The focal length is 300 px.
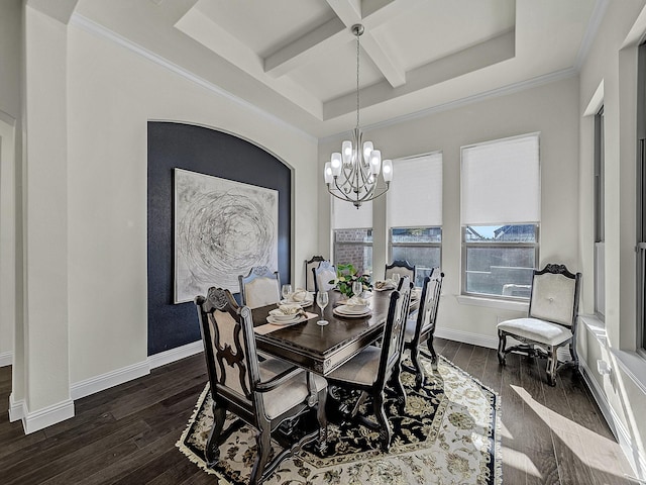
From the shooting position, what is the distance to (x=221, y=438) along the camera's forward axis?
1981 mm

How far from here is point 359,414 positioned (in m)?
2.12

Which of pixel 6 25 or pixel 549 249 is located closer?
pixel 6 25

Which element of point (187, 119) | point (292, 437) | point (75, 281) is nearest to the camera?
point (292, 437)

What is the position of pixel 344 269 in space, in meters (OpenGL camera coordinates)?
(0.19, -0.23, -2.52)

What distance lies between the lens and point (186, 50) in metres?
2.96

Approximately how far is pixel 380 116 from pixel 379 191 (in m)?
1.10

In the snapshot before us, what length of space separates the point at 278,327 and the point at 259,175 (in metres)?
2.90

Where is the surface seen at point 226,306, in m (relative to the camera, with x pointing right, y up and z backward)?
(-0.49, -0.33, -1.51)

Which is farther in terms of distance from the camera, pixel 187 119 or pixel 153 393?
pixel 187 119

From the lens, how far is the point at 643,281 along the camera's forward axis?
2008 mm

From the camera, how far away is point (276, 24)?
115 inches

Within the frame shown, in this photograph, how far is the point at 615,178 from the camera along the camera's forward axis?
215 cm

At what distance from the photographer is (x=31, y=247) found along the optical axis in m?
2.17

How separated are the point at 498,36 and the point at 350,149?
1.93 meters

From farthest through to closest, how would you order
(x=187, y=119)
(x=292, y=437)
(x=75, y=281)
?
1. (x=187, y=119)
2. (x=75, y=281)
3. (x=292, y=437)

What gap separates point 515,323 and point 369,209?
8.31 feet

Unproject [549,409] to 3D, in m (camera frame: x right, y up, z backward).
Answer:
(1.81, -1.34, -2.37)

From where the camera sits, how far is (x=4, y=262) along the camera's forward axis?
3.30 m

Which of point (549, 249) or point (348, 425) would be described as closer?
point (348, 425)

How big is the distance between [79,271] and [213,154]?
1.97 metres

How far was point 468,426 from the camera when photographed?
216cm

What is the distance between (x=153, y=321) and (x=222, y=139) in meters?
2.37
